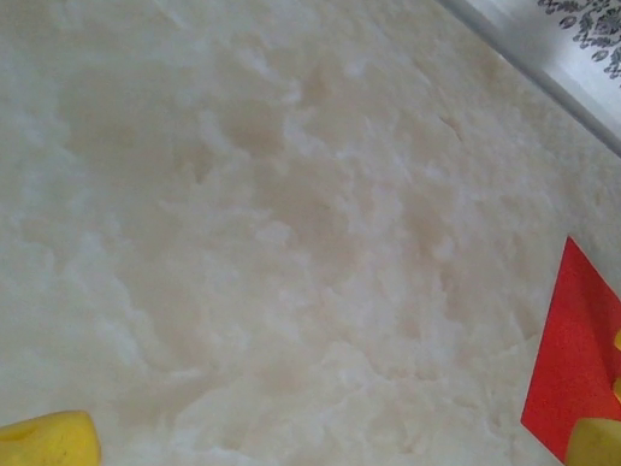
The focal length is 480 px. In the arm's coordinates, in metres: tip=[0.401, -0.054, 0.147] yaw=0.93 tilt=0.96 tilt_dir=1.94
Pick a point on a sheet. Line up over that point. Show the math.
Sheet: at (578, 359)
Spot straight below the gripper: (137, 427)
Offset right in the picture: about 0.357 m
Offset up in the picture: about 0.054 m
Picture right, in the arm's axes = (cos(yaw), sin(yaw)) = (cos(0.93), sin(0.93)) = (0.598, 0.802)
Picture up, in the arm's axes = (-sin(yaw), cos(yaw)) = (-0.802, 0.598)
Move = offset right * picture right + offset up * picture up = 0.357 * (0.598, 0.802) + 0.054 * (-0.802, 0.598) = (0.170, 0.319) m
New position = tip + move = (0.401, -0.054) + (0.170, 0.319) = (0.571, 0.265) m
Length of the move = sqrt(0.170^2 + 0.319^2) = 0.361 m
Already lined up (within 0.02 m)? 0.361 >= 0.02, so no
